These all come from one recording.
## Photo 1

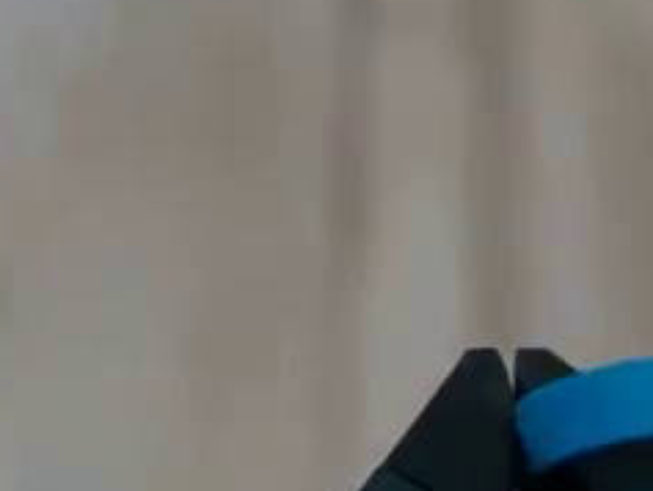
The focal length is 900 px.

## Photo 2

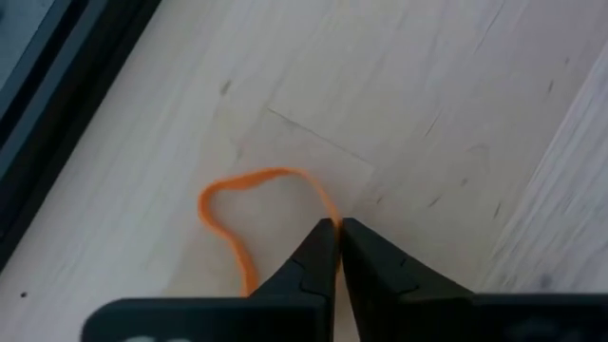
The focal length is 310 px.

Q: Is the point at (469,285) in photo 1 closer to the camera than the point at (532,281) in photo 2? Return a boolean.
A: False
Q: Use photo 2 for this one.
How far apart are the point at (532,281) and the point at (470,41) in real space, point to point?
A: 2.7 inches
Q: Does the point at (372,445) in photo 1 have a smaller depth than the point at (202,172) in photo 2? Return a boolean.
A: False
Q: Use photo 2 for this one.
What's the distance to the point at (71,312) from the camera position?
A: 4.0 inches
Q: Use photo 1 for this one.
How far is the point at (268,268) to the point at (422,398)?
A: 2.5 inches
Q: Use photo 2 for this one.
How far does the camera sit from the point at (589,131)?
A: 3.2 inches
